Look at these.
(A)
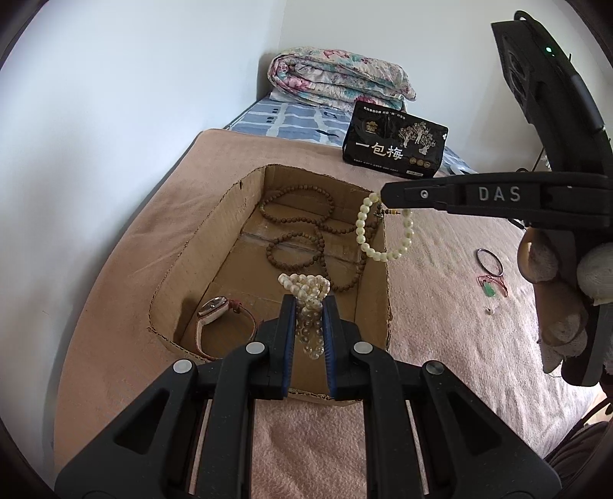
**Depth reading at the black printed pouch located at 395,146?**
Approximately 47.4 cm.

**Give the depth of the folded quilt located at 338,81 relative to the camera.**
Approximately 93.7 cm.

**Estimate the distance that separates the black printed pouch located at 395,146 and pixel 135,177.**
Approximately 51.2 cm.

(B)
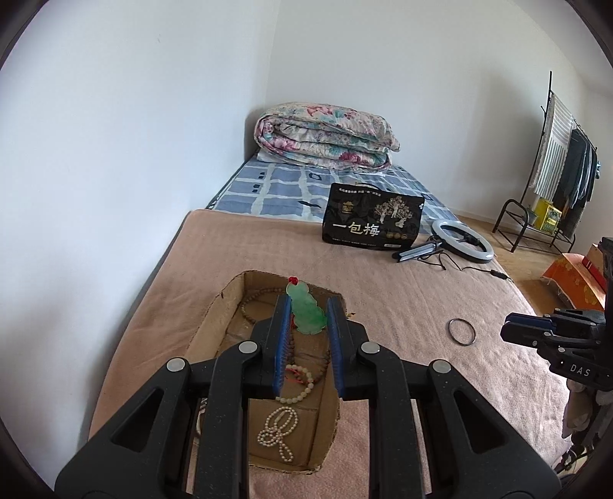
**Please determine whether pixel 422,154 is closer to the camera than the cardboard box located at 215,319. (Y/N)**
N.

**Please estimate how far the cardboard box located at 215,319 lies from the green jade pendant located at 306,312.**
Approximately 22.2 cm.

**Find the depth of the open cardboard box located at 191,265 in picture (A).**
Approximately 19.7 cm.

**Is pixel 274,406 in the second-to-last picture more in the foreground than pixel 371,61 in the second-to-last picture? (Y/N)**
Y.

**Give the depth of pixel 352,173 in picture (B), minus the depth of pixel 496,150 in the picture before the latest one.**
-34.7 cm.

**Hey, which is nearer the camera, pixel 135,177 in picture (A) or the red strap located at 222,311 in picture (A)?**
The red strap located at 222,311 in picture (A).

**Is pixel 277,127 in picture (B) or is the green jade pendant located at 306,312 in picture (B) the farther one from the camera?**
Pixel 277,127 in picture (B).

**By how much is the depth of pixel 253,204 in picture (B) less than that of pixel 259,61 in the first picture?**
11.9 cm.

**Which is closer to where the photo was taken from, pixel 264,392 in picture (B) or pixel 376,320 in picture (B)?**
Pixel 264,392 in picture (B).

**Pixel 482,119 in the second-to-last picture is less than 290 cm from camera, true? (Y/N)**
Y.

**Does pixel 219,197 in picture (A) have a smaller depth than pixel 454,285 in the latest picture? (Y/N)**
Y.

